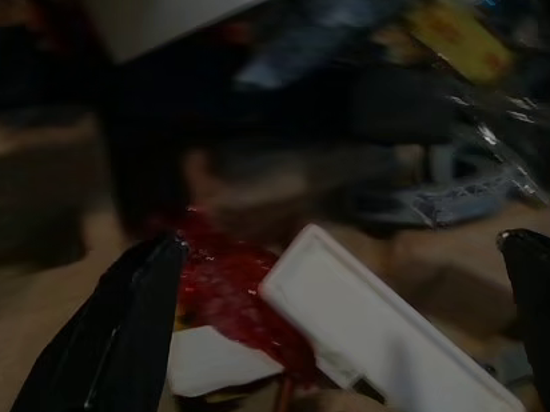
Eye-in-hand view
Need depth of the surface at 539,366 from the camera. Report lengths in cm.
9.3 cm.
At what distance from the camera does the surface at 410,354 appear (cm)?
17.8 cm.
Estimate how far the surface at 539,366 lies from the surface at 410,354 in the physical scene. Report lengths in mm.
88 mm.
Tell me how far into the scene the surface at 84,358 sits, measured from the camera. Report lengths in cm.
7.4 cm.
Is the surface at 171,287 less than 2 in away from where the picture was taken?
No.
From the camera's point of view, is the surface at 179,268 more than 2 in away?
Yes.
